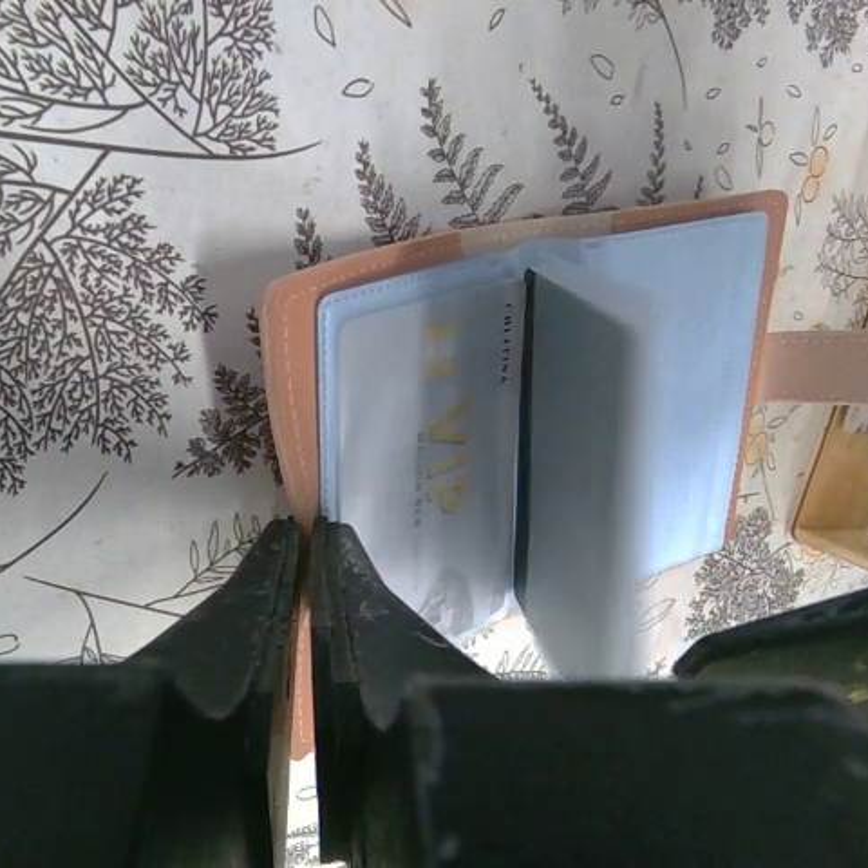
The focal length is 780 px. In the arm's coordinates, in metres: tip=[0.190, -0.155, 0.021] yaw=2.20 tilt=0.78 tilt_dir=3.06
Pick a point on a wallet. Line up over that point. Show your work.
Wallet: at (521, 369)
Spot straight below the gripper: (273, 515)
Offset right in the picture ≈ 0.054 m
Offset up in the picture ≈ 0.028 m
Picture right, in the arm's axes = (cos(yaw), sin(yaw)) = (cos(2.20), sin(2.20)) = (-0.589, 0.808)
Picture up, in the arm's axes = (-sin(yaw), cos(yaw)) = (-0.808, -0.589)
Move = offset right · picture right + offset up · picture up = 0.054 · (-0.589, 0.808) + 0.028 · (-0.808, -0.589) = (-0.054, 0.027) m
New position = tip + move = (0.190, -0.155) + (-0.054, 0.027) = (0.136, -0.128) m
Length of the move = √((-0.054)² + 0.027²) = 0.060 m
Already lined up (within 0.02 m)? 0.060 ≥ 0.02, so no
